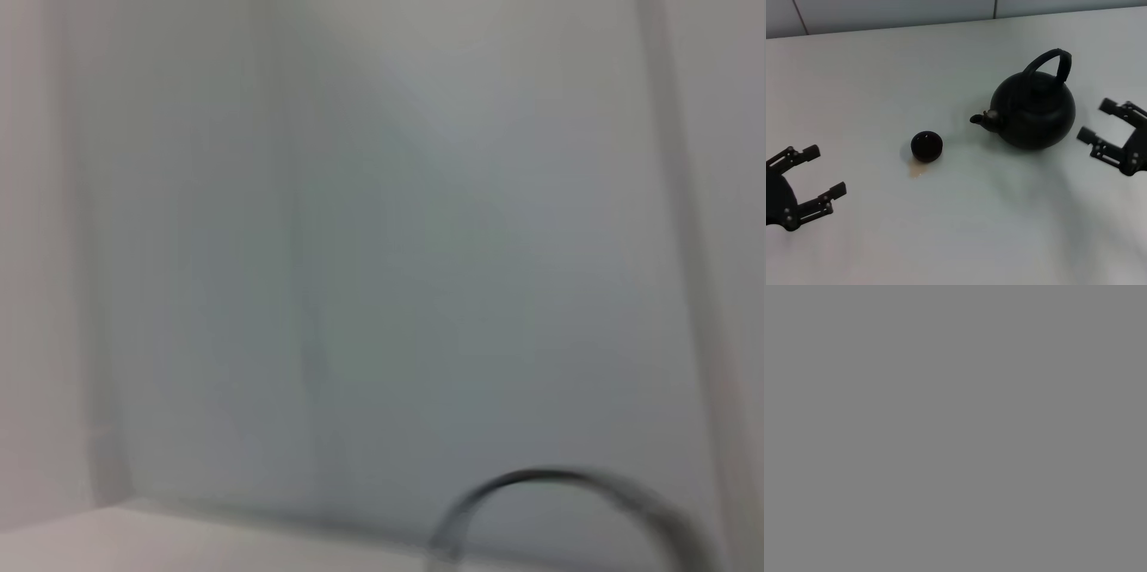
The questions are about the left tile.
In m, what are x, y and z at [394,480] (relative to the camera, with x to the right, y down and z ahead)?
(0.005, 0.198, 0.740)

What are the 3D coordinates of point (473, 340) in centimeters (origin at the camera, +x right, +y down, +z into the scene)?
(7.6, 4.8, 65.8)

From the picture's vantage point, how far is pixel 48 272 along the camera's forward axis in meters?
0.91

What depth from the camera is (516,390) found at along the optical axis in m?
0.63

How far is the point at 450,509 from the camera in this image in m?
0.70

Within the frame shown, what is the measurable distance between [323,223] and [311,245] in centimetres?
3.1

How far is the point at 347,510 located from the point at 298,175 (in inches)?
14.48

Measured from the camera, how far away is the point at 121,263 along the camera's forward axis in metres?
0.98

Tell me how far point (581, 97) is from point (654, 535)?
34.5 cm

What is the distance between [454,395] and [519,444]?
7.8cm

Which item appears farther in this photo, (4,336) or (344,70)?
(4,336)

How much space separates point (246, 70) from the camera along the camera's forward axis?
2.713 feet

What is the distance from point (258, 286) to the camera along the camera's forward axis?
846 mm

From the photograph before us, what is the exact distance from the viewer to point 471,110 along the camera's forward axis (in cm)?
64.0

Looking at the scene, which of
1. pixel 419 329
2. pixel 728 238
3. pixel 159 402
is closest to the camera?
pixel 728 238

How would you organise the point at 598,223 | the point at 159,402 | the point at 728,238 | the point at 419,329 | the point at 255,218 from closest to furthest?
the point at 728,238, the point at 598,223, the point at 419,329, the point at 255,218, the point at 159,402

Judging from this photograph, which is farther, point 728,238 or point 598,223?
point 598,223

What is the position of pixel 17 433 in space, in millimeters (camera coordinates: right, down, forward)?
(-439, 173, 860)

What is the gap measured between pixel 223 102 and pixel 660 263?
547 mm

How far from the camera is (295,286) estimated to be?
80.7cm

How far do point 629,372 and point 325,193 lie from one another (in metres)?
0.37

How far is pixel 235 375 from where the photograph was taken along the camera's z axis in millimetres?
888
